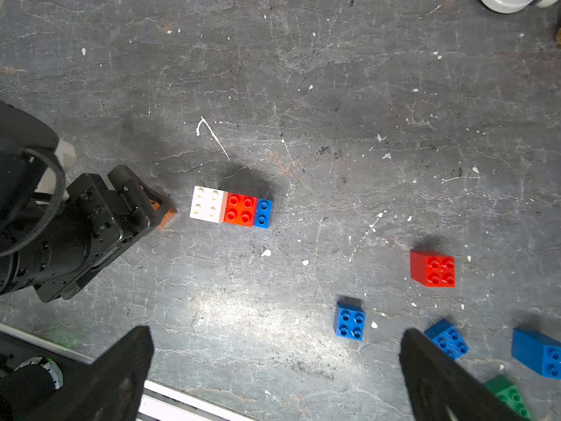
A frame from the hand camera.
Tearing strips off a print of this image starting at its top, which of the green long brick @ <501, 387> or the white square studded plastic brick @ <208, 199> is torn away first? The white square studded plastic brick.
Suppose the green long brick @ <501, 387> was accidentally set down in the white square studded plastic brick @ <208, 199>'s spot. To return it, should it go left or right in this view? Right.
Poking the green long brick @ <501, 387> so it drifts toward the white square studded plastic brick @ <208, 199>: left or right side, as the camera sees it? Right.
